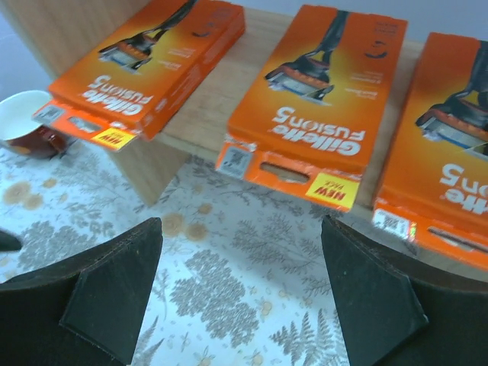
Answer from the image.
Input: After a 5 centimetres push forward along its pointing axis, is the end effector still shy of the orange pack near <307, 118>? Write 1 for yes and 0 for no.
Output: 1
Input: Quick sanity check: is the box near <432, 188> closer than 20 centimetres to the end effector tips? Write 1 for yes and 0 for no.
Output: 1
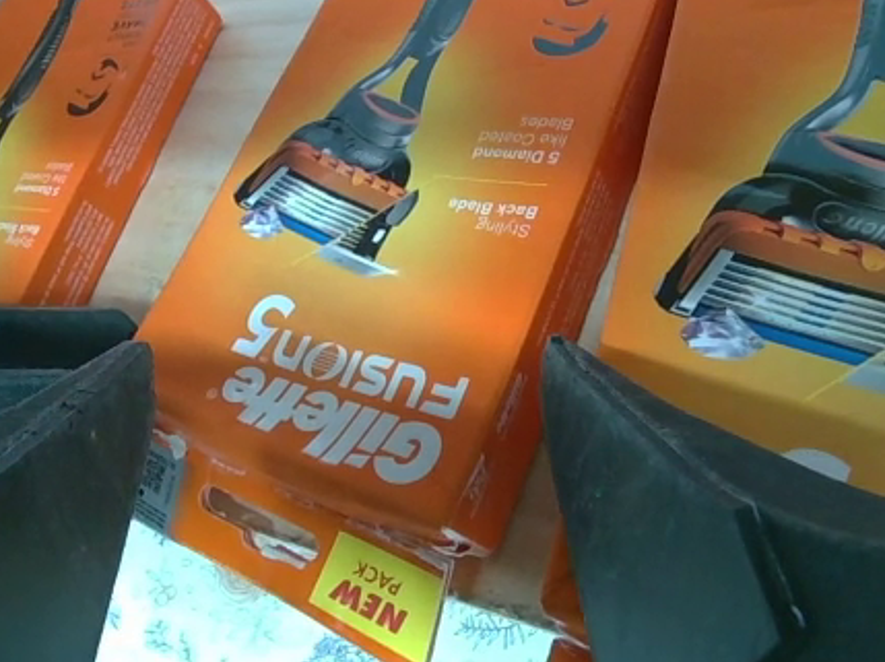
Input: After a 20 centimetres push forward along its pointing axis, is the end effector still shy of the box near <11, 196>? Write 1 for yes and 0 for no.
Output: 0
Input: Quick sanity check: is the orange razor pack near <836, 254> closer than 20 centimetres to the end effector tips? Write 1 for yes and 0 for no.
Output: 1
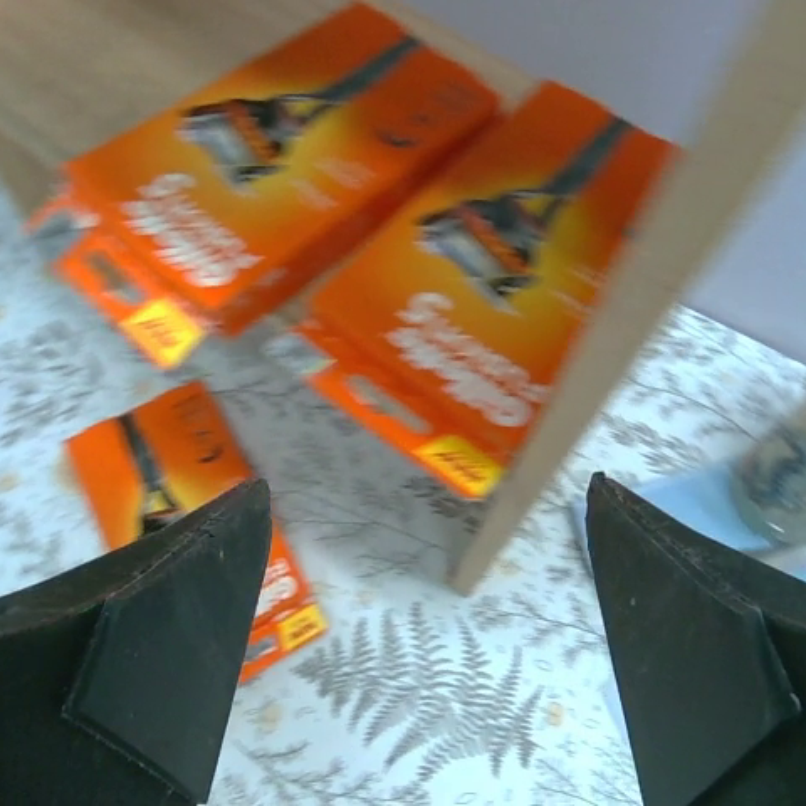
Input: After a 17 centimetres push forward along its pointing axis, is the end effector still shy of the orange pack near <439, 336>? Write 1 for yes and 0 for no.
Output: 0
Input: Quick sanity check: is the box near <219, 205> closer than 8 centimetres to the end effector tips? Write 1 for yes and 0 for no.
Output: 0
